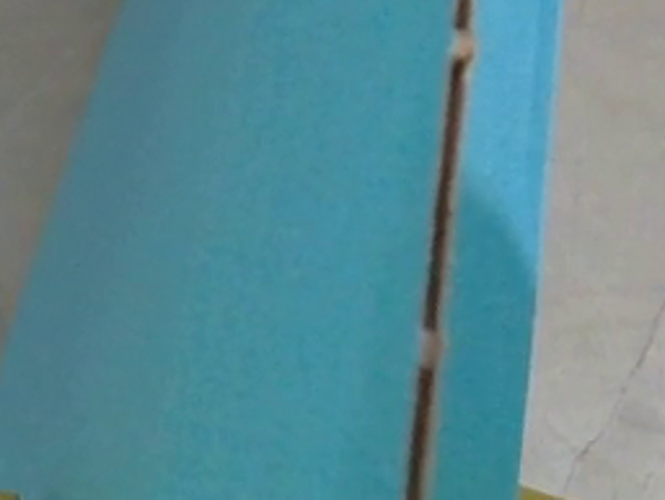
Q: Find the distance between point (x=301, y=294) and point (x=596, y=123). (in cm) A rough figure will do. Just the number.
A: 17
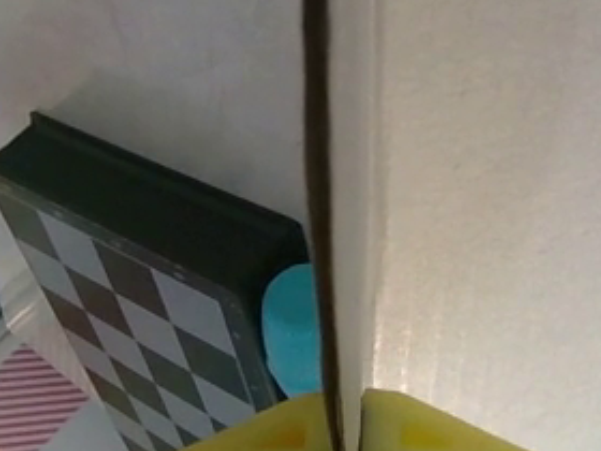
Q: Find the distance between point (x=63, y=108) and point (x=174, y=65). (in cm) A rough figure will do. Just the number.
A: 11
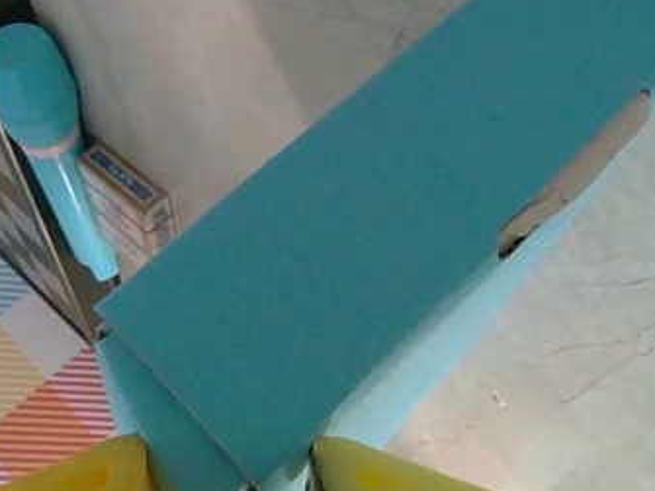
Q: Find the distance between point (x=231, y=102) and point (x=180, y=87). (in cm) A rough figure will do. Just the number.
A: 3
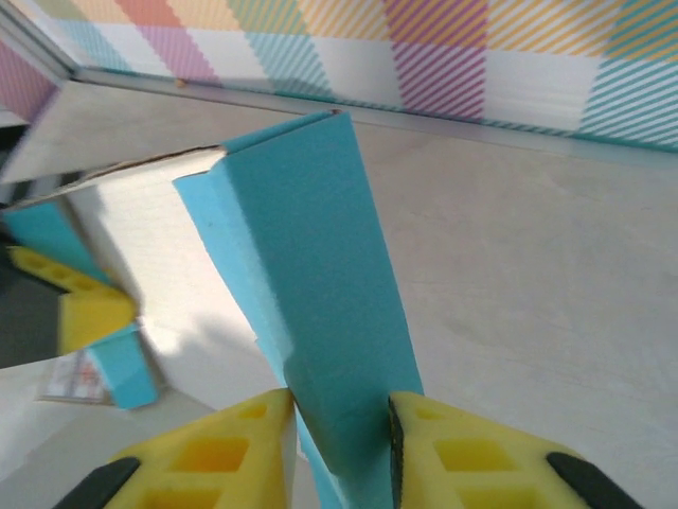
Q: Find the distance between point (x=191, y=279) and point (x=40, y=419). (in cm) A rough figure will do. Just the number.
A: 39
